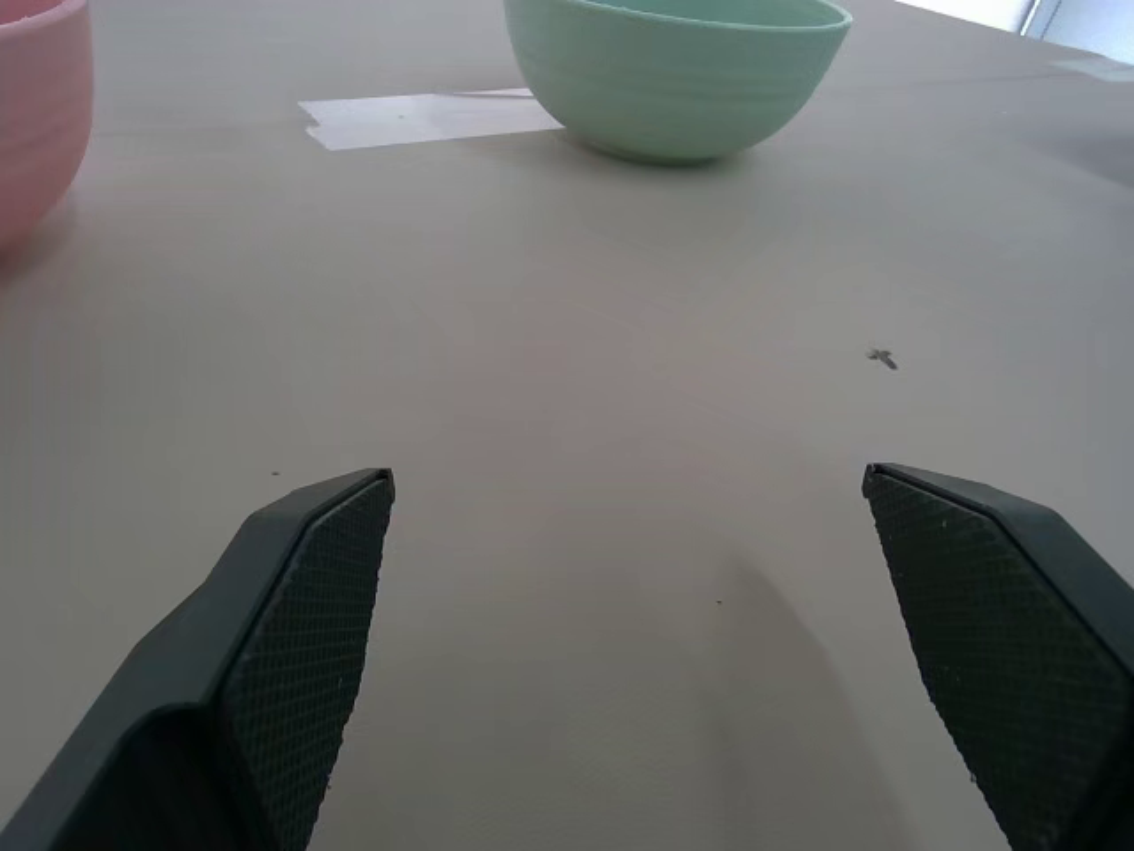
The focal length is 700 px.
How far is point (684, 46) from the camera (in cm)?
24.1
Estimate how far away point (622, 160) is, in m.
0.298
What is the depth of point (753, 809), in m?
0.098
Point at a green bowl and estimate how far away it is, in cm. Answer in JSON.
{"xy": [674, 77], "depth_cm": 25.1}
